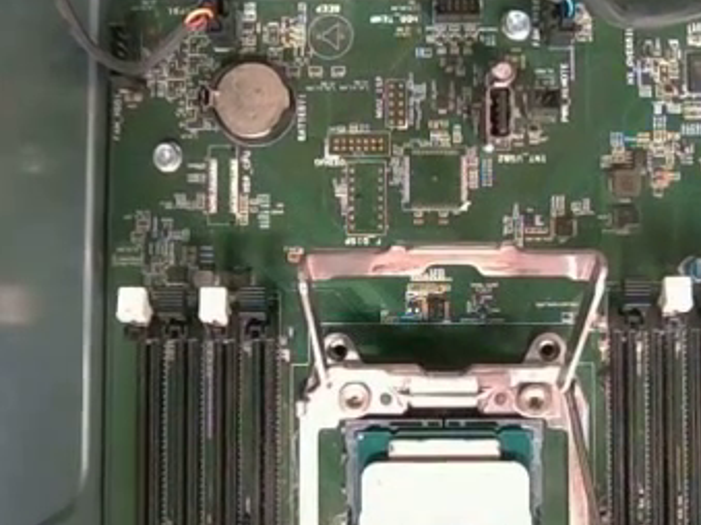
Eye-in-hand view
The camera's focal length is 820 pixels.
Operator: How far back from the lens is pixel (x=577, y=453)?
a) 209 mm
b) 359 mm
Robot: a) 209 mm
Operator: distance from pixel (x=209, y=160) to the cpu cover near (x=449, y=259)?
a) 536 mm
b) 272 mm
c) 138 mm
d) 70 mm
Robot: d) 70 mm
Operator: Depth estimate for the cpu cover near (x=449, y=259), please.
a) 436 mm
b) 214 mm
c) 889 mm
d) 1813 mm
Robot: b) 214 mm
